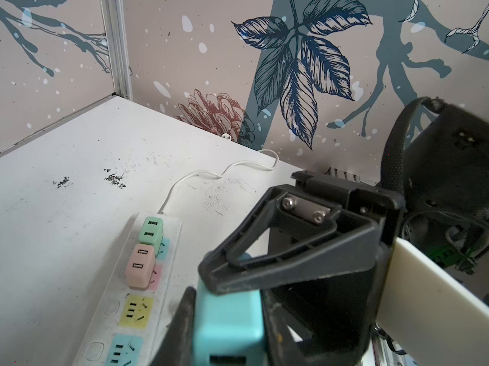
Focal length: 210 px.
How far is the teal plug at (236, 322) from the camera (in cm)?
6.9
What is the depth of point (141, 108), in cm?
64.3
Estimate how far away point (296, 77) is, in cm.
51.1
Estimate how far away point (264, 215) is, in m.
0.117
